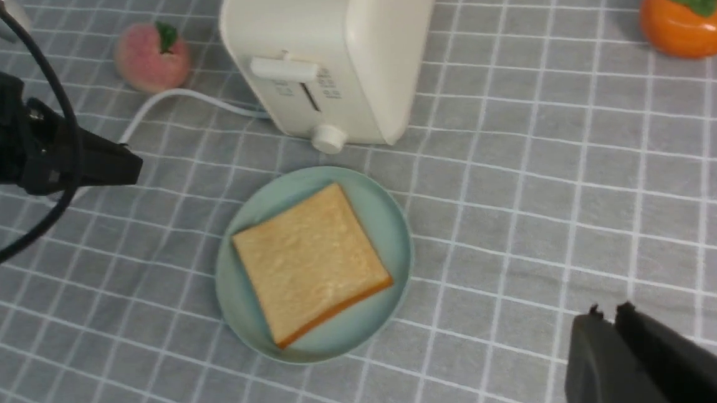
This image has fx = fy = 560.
Q: Which of these two is further from the camera: the pink peach at (153, 56), the plate at (386, 234)?
A: the pink peach
Q: Given the surface at (6, 22) and the surface at (208, 241), return the one closer to the camera.
A: the surface at (6, 22)
Q: Camera distance of the surface at (42, 311)?
A: 60.5 cm
Q: How much distance separates the camera from the surface at (386, 375)?
A: 47.7 cm
Q: distance camera the surface at (671, 228)
A: 46.2 cm
